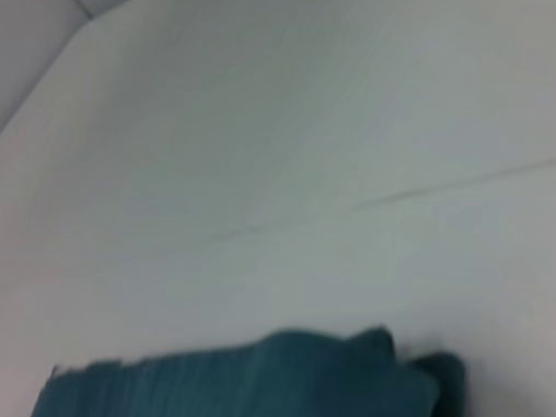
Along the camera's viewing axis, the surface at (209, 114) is 0.63 metres out.
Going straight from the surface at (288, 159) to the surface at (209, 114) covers 0.16 metres.
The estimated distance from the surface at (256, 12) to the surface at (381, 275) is 0.45 metres.
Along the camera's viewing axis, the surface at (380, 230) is 0.39 metres out.
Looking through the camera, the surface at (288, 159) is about 0.50 metres away.
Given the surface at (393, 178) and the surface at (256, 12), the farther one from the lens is the surface at (256, 12).
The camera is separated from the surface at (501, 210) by 0.35 metres.
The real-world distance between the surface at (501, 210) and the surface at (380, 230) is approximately 0.07 metres.
